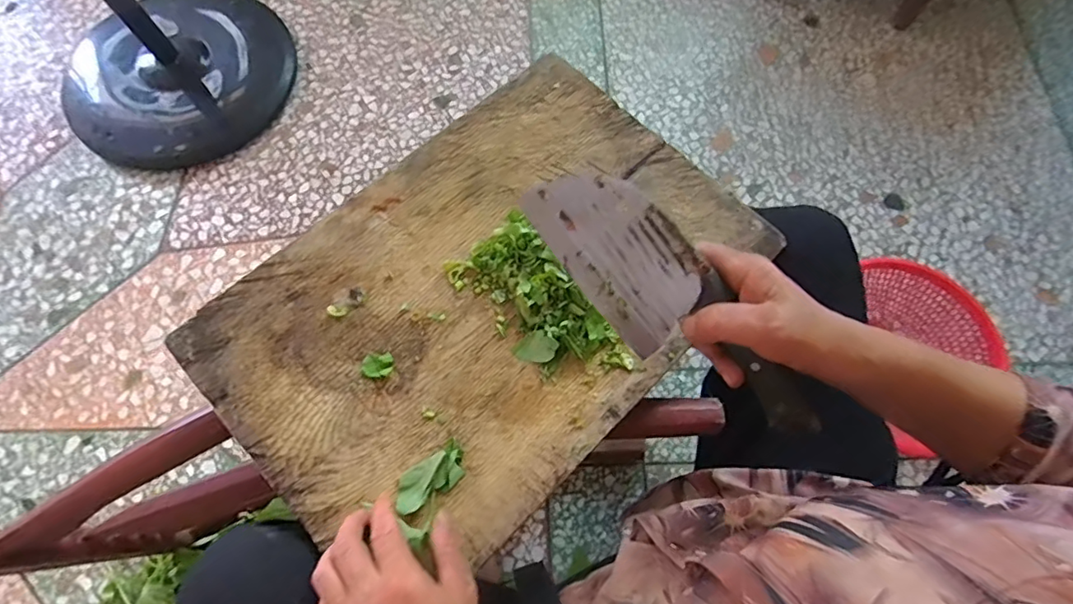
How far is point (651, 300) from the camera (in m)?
0.373
